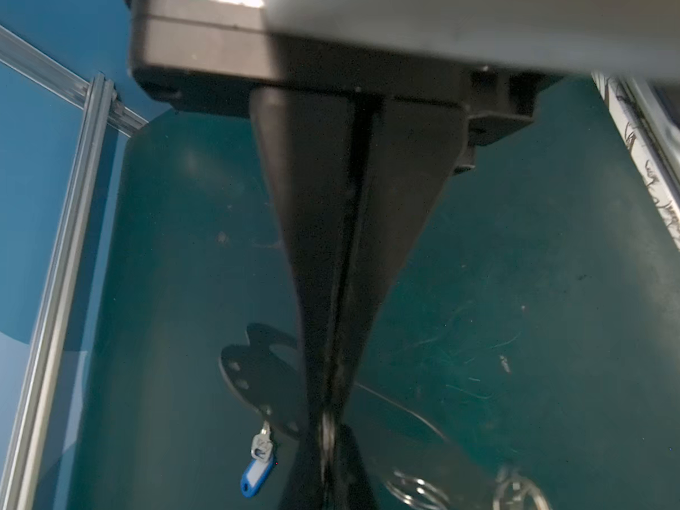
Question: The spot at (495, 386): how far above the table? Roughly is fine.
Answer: ~0 millimetres.

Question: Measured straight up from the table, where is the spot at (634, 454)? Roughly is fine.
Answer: ~0 millimetres.

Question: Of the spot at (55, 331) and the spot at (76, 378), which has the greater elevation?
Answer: The spot at (55, 331).

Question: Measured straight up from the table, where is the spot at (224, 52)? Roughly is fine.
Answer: ~298 millimetres.

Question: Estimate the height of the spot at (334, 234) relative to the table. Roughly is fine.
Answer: ~269 millimetres.

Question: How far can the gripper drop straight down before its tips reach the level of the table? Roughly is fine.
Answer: ~243 millimetres.

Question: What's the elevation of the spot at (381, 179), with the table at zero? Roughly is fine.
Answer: ~269 millimetres.

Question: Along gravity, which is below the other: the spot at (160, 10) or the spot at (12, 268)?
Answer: The spot at (12, 268).

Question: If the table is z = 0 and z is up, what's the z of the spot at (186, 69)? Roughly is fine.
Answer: ~300 millimetres.

